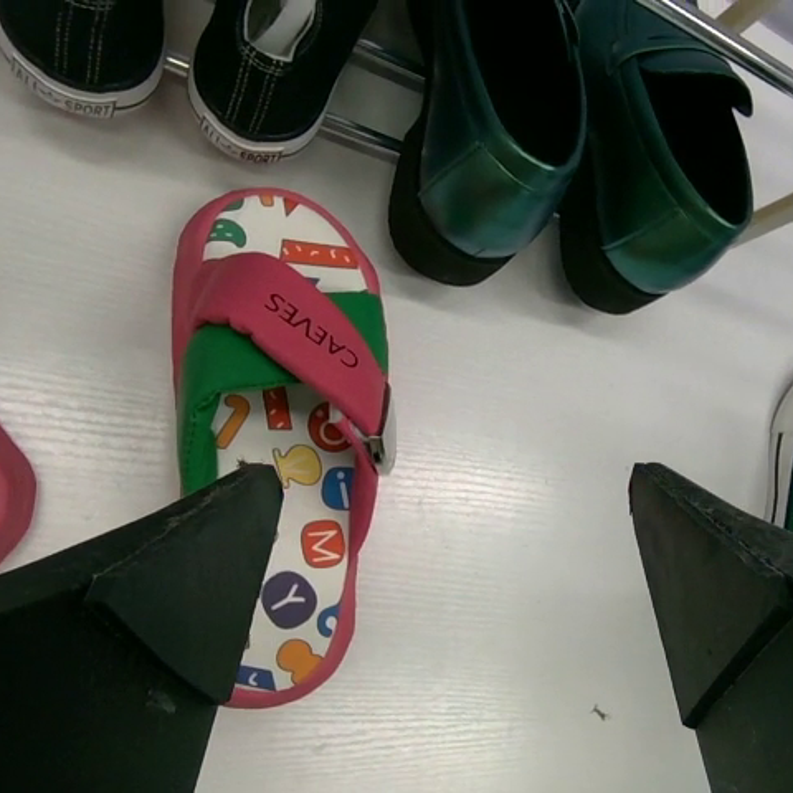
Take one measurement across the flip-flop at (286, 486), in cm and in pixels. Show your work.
Physical size ≈ 24.9 cm
Opposite edges: (272, 188), (297, 698)
Size in pixels = √((297 - 272)² + (698 - 188)²) = 511 px
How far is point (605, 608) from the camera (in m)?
0.429
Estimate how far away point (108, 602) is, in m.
0.082
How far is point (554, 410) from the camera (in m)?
0.434
